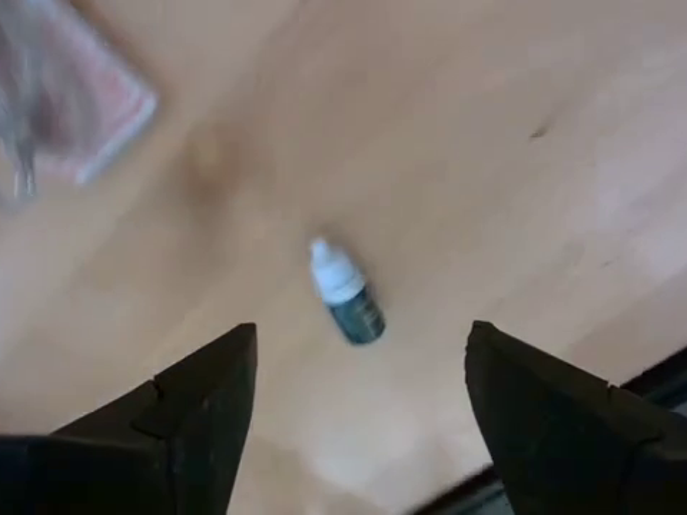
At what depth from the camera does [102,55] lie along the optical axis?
0.132 metres

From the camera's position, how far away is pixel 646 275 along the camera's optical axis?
218 mm

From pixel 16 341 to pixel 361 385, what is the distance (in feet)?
0.514

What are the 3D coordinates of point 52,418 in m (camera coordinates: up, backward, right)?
(-0.078, -0.209, -0.140)

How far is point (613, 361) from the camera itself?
24.1 cm

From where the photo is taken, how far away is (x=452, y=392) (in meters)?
0.237

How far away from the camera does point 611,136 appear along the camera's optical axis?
0.183 meters

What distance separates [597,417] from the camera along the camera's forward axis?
0.064m

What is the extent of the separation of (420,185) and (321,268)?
0.050 m

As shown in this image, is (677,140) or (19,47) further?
(677,140)

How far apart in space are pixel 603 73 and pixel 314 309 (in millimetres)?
139

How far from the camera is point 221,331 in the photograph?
0.655 ft

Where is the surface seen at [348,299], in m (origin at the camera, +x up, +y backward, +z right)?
(-0.017, -0.182, 0.001)

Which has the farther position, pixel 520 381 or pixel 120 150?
pixel 120 150

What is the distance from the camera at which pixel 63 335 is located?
18.8cm

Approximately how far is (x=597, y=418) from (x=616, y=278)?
17.6 centimetres

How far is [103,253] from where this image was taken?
6.85 inches

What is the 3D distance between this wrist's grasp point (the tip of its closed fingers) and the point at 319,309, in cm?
9.3

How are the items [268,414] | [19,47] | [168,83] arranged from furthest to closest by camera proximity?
1. [268,414]
2. [168,83]
3. [19,47]

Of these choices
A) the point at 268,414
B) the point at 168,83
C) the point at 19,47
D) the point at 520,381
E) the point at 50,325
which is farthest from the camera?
the point at 268,414

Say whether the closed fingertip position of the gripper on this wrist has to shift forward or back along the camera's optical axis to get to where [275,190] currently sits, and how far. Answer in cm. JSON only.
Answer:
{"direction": "forward", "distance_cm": 6.3}

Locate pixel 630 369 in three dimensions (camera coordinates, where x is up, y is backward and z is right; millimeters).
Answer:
(-57, -246, 144)

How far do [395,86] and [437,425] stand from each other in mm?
173

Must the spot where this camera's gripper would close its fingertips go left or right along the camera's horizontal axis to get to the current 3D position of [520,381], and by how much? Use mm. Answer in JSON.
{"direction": "right", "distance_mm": 28}

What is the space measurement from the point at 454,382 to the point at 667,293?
0.344 feet

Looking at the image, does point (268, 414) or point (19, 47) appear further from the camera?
point (268, 414)

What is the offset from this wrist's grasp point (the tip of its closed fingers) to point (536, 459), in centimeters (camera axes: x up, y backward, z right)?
(-1.0, 3.8, 2.9)
